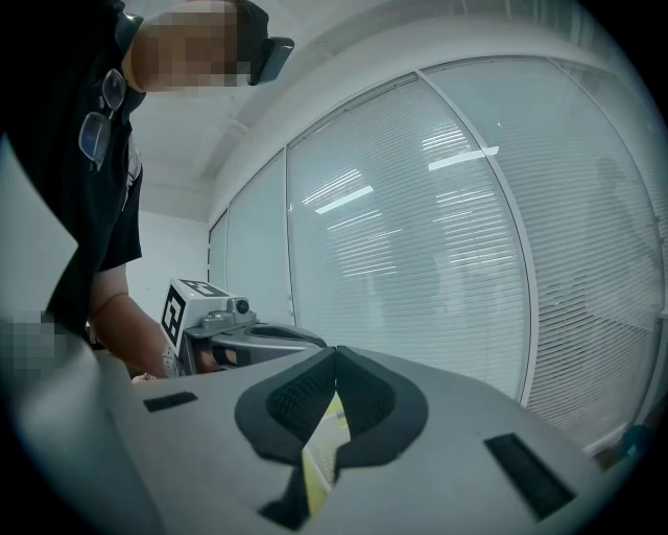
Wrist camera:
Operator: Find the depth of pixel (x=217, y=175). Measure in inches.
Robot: 92 inches.
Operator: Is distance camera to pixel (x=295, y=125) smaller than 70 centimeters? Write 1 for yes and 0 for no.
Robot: 0
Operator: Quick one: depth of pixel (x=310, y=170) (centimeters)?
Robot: 94 centimeters.
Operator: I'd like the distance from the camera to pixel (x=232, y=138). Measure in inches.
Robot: 72 inches.
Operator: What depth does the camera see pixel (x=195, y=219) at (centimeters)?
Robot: 211 centimeters.
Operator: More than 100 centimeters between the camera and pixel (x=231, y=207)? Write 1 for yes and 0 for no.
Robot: 1
